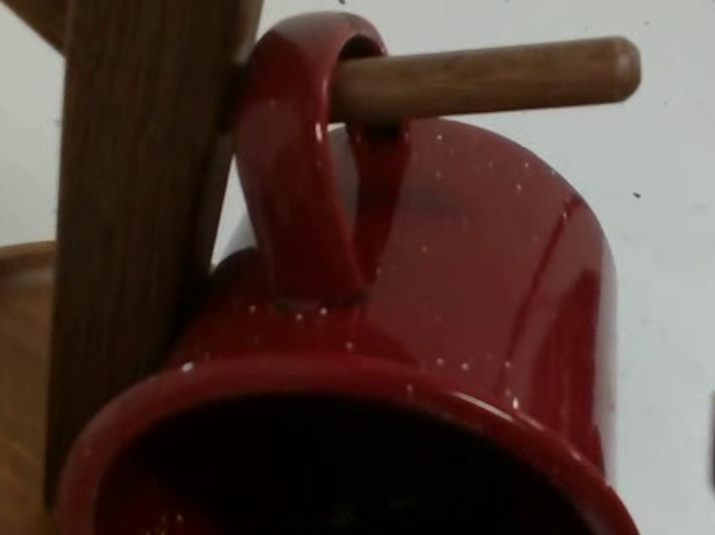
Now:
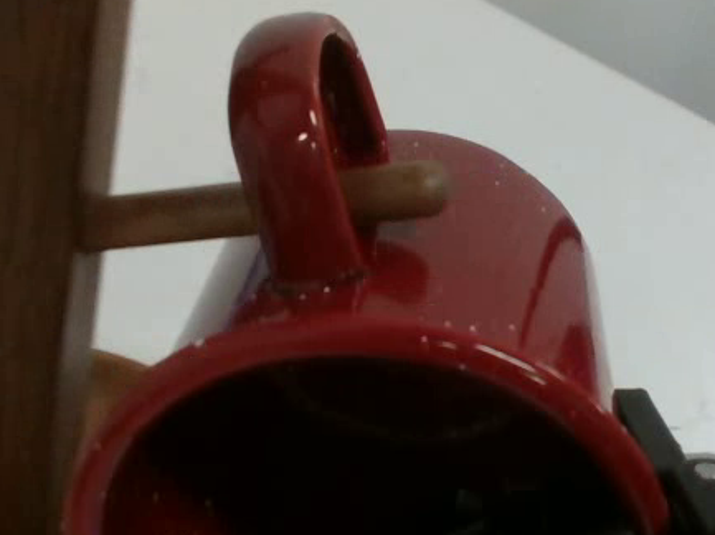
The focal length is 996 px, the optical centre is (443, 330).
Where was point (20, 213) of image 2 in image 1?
[163, 76]
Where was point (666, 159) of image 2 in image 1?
out of view
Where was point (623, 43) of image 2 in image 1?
out of view
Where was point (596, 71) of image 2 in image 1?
[707, 8]
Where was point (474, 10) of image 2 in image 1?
out of view
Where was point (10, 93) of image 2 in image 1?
out of view
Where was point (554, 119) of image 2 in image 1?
[662, 55]
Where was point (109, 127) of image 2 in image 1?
out of view
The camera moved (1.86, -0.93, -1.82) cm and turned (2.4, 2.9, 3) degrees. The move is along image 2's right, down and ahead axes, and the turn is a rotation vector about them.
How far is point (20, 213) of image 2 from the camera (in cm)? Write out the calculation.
Match in image 1: (163, 76)
Lens distortion: small
With the camera's turn undone = (163, 76) rotated by (-2.4, -2.9, -3) degrees = (99, 133)
Disparity in y = 133 - 213 = -80 px
Pixels from centre = 133 - 330 = -197 px
Depth = (focal length * move down - pixels from centre * move ahead) / disparity = (996 * (-0.93) - (-197) * (-1.82)) / (-80) = (-926.28 - 358.54) / (-80) = -1284.82 / (-80) = 16.1 cm
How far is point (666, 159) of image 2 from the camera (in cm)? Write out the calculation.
Match in image 1: out of view, so can't triangulate
Depth by eye ≈ 54.0 cm
